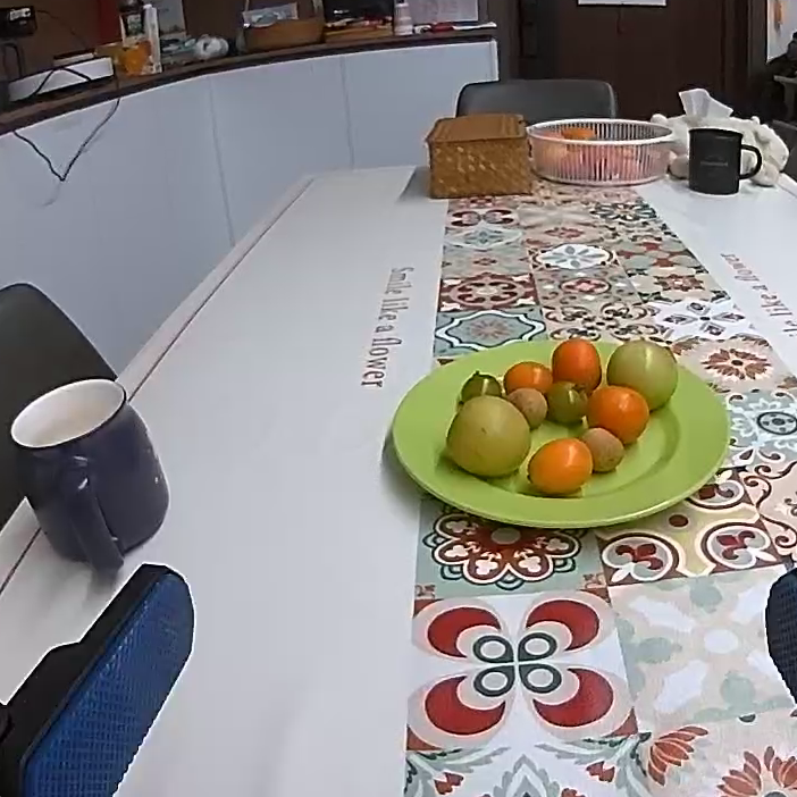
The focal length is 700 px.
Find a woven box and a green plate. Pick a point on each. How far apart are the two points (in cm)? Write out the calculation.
Woven box: pixel (477, 152), depth ≈ 102.9 cm
Green plate: pixel (679, 450), depth ≈ 42.7 cm
Offset across the image ≈ 40.6 cm
Depth offset = 102.9 - 42.7 = 60.2 cm
Total distance = √(offset across the image² + depth offset²) = √(40.6² + 60.2²) = 72.6 cm
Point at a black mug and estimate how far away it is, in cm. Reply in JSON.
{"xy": [86, 460], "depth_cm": 34.2}
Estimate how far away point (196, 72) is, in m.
1.810
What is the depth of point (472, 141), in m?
1.020
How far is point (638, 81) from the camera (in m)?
2.406
